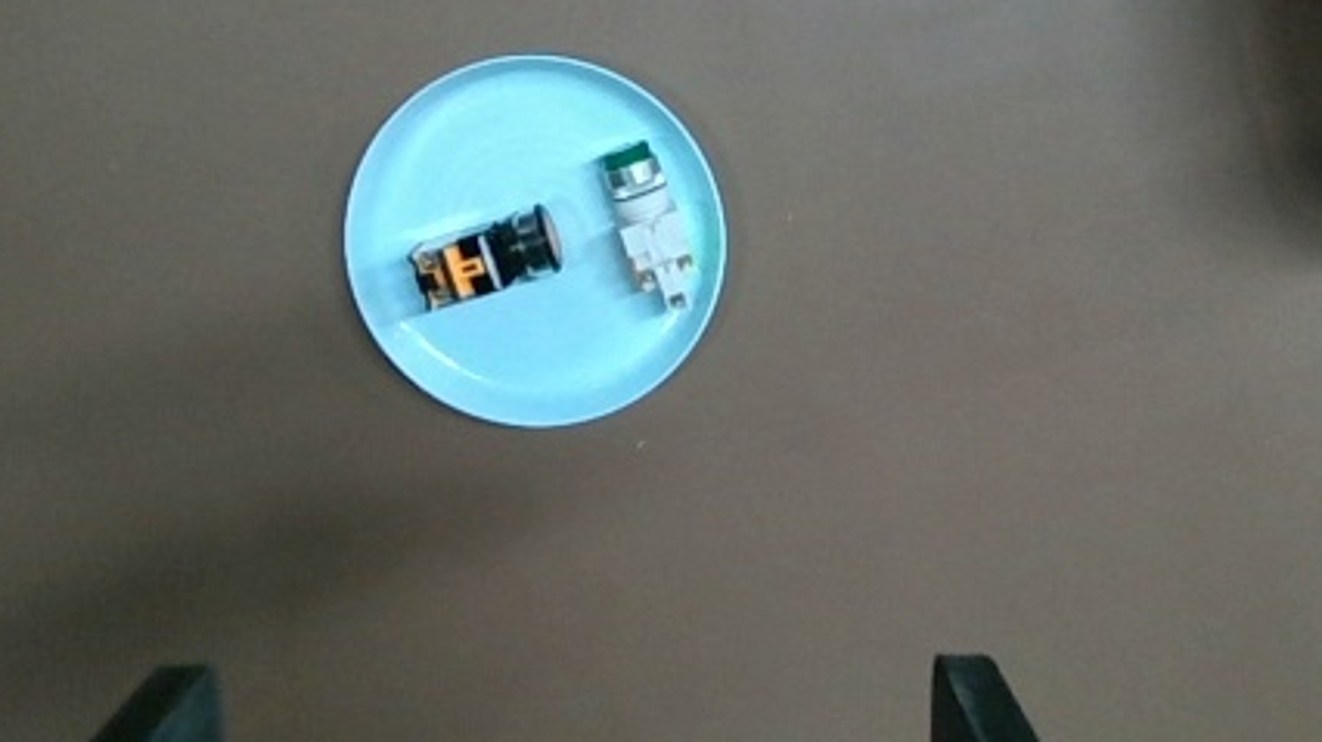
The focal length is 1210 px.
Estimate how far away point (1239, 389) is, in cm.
62.5
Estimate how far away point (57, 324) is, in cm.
60.5
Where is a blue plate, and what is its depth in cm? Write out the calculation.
Location: (504, 138)
Edge pixels: (346, 242), (724, 242)
Apparent size = 724 - 346 = 378 px
Physical size ≈ 18.5 cm
Distance = focal length * physical size / apparent size = 1210 * 18.5 / 378 = 59.2 cm
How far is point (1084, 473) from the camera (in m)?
0.63
